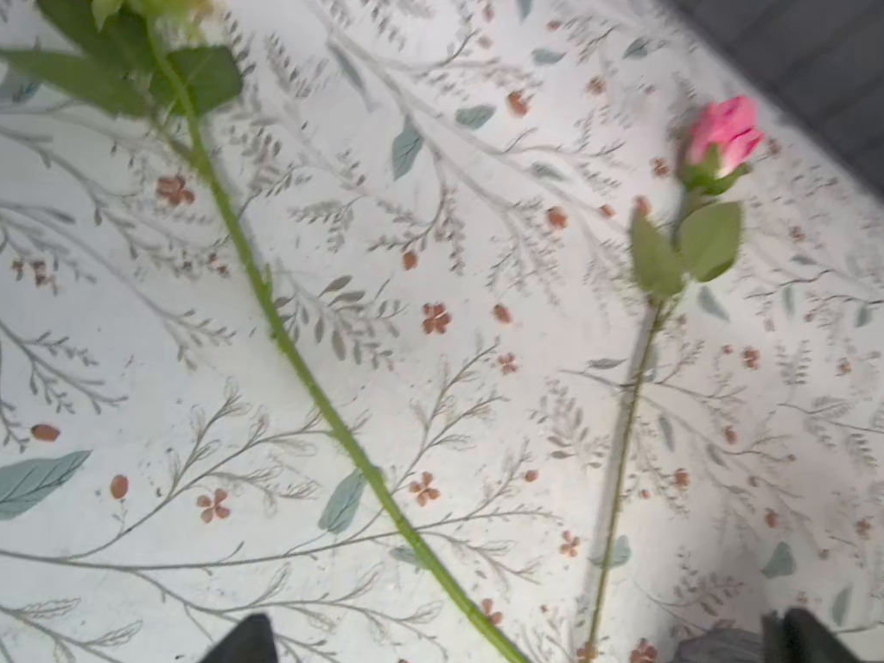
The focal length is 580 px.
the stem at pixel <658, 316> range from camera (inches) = 14.4
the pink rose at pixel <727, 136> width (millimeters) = 42
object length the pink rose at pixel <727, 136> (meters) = 0.068
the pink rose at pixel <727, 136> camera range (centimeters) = 39.4
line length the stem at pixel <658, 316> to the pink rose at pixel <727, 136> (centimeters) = 12.9
